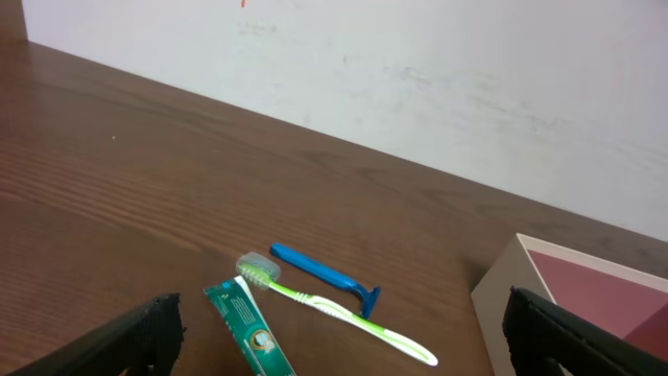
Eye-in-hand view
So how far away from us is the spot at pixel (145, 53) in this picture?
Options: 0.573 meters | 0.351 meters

0.573 meters

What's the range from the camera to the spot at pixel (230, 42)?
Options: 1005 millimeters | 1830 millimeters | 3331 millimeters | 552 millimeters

552 millimeters

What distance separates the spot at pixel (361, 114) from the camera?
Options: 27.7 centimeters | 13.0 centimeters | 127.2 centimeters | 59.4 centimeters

59.4 centimeters

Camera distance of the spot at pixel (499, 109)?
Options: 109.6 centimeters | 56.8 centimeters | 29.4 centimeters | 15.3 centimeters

56.8 centimeters

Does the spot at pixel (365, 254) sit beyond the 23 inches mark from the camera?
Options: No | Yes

No

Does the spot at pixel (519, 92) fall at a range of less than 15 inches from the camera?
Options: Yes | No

No

